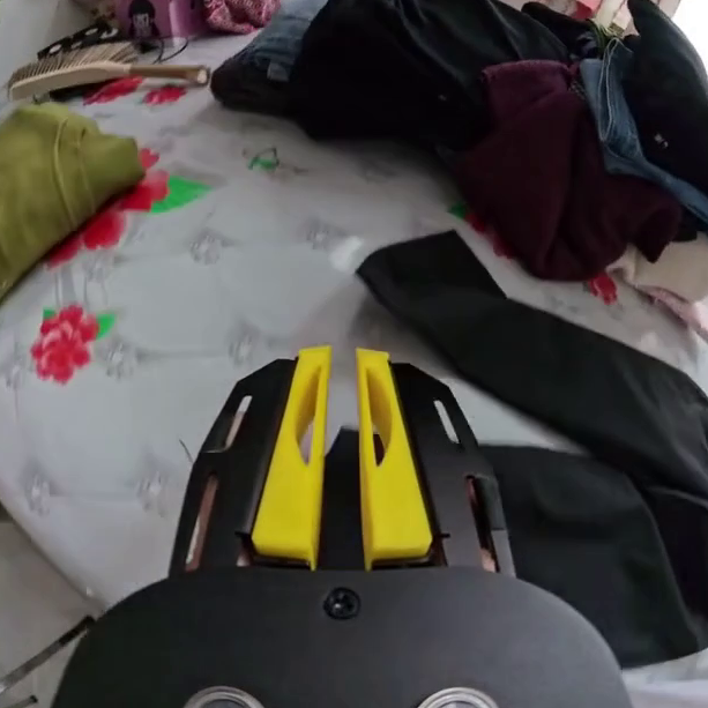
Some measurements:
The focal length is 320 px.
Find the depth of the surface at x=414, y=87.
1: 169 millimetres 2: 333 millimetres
2
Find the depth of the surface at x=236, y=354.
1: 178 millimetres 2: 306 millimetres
2
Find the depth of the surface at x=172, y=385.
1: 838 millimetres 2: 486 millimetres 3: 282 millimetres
3
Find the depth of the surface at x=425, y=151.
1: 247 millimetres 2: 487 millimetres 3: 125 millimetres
2
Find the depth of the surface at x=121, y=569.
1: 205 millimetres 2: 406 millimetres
1
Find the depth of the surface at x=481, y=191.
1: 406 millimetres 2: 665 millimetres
1
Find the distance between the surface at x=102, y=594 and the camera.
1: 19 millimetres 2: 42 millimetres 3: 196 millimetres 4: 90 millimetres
3
